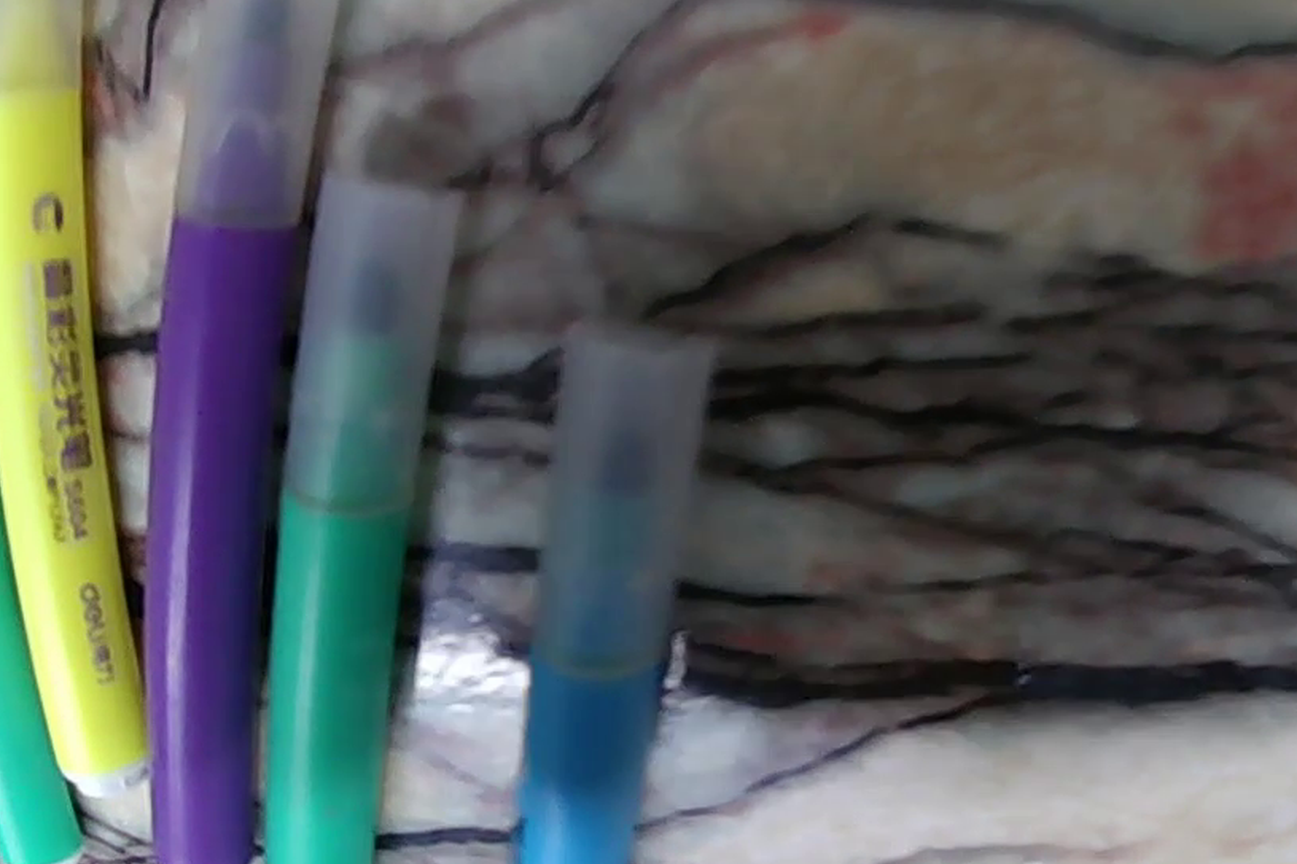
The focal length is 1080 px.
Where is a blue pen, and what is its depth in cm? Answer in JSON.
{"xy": [573, 825], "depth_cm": 11.9}
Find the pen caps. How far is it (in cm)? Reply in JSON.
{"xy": [619, 490], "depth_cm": 11.2}
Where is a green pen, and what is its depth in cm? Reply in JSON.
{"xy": [334, 667], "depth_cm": 11.9}
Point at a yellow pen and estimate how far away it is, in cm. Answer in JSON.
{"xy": [43, 430], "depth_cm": 12.1}
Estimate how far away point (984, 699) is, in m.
0.12
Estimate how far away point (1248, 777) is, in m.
0.11
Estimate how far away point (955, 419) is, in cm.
11.2
